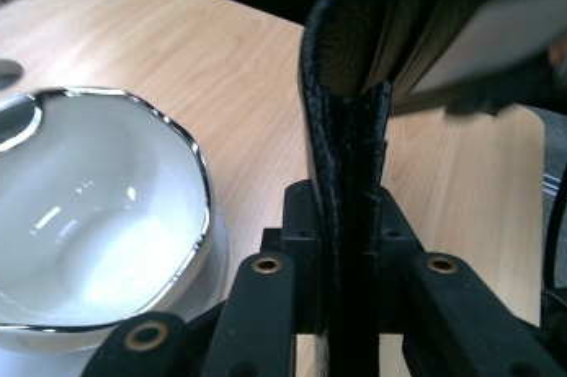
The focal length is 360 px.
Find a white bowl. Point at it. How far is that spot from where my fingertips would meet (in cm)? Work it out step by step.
Where the fingertips would meet: at (327, 213), depth ≈ 11.4 cm
White bowl: at (89, 245), depth ≈ 23.2 cm
Ahead = object depth − fingertip depth = 23.2 − 11.4 = 11.8 cm
Right of the fingertips ≈ -14.7 cm
Down from the fingertips ≈ 3.0 cm
Distance = √(ahead² + right² + down²) = √(11.8² + (-14.7)² + 3.0²) = 19.1 cm
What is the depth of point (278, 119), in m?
0.34
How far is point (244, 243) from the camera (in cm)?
26.6
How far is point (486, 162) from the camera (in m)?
0.34
